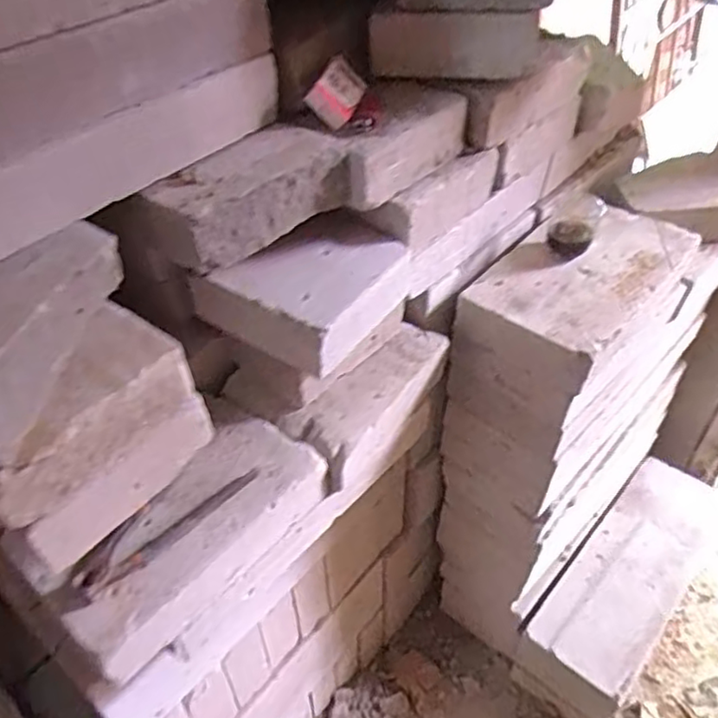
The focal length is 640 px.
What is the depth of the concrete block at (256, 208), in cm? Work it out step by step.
Edge pixels: (153, 239), (347, 141)
True size ≈ 23.5 cm
Size in the image = √((347 − 153)² + (239 − 141)²) = 217 px
Depth = focal length × true size / size in the image = 640 × 23.5 / 217 = 69.3 cm
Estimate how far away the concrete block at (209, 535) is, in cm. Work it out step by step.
Edge pixels: (88, 663), (307, 444)
True size ≈ 33.9 cm
Size in the image = √((307 − 88)² + (663 − 444)²) = 310 px
Depth = focal length × true size / size in the image = 640 × 33.9 / 310 = 70.0 cm
